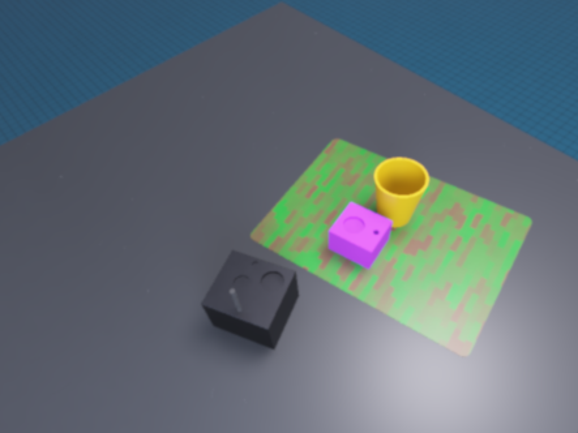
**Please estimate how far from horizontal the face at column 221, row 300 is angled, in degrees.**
0°.

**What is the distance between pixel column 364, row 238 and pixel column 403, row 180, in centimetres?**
12 centimeters.

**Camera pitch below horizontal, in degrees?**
53°.

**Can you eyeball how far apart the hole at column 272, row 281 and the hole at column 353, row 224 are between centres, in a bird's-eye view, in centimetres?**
15 centimeters.

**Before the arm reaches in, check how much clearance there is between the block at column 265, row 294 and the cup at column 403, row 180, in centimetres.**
17 centimeters.

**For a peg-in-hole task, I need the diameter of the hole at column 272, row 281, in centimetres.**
3 centimeters.

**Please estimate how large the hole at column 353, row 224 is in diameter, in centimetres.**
3 centimeters.

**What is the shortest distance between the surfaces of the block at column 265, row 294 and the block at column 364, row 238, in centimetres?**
9 centimeters.

